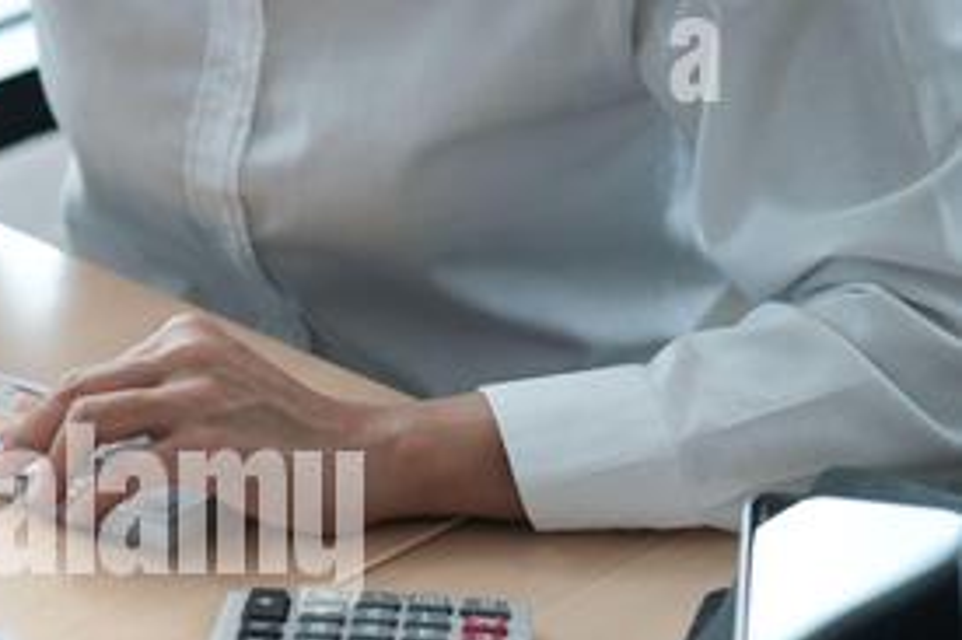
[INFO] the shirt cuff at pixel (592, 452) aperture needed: 9 cm.
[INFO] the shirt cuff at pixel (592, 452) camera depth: 135 cm.
